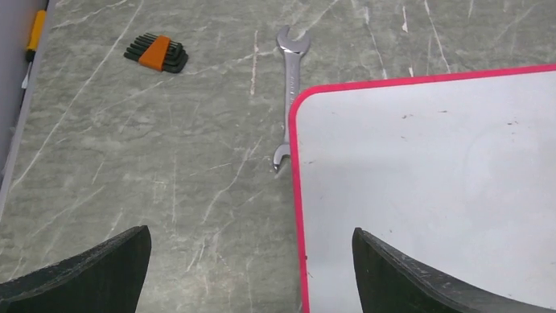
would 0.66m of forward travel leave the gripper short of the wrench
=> no
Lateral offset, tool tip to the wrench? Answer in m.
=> right 0.041
